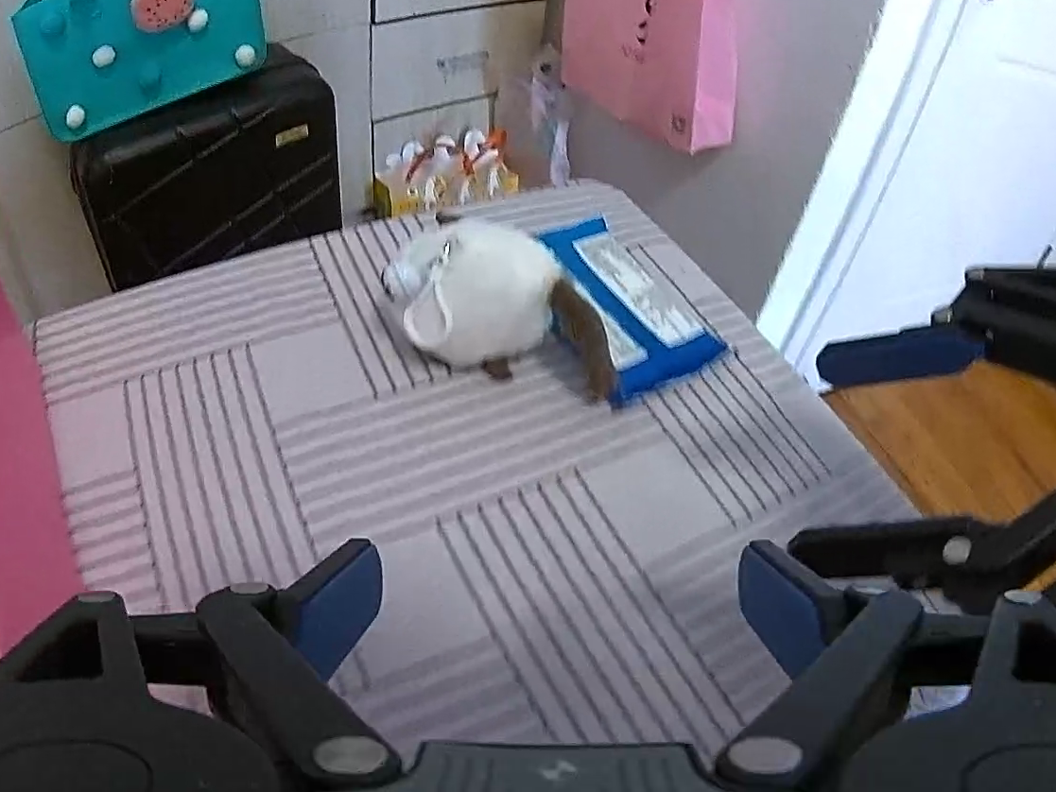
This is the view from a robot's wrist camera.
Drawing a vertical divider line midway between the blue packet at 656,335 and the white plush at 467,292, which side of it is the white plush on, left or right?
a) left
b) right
a

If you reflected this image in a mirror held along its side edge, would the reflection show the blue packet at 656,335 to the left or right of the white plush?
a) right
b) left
b

